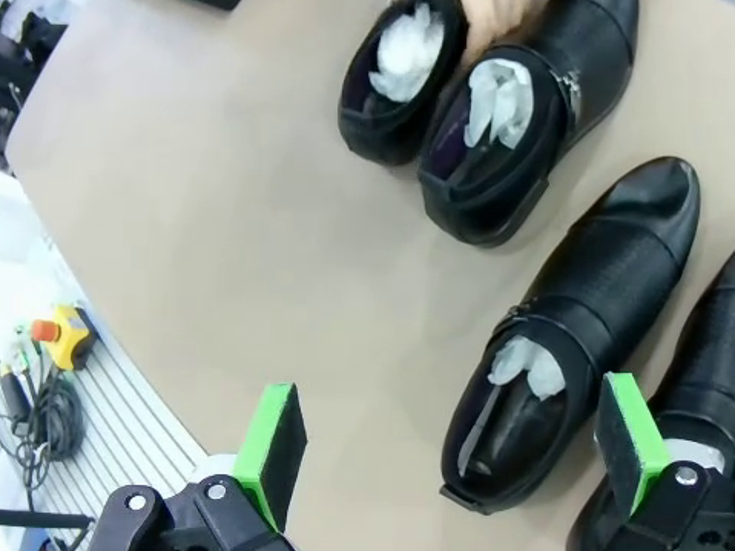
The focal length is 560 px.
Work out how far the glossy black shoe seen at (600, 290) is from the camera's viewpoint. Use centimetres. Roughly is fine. Roughly 33 centimetres.
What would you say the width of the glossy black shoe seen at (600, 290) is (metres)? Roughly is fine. Roughly 0.07 metres.
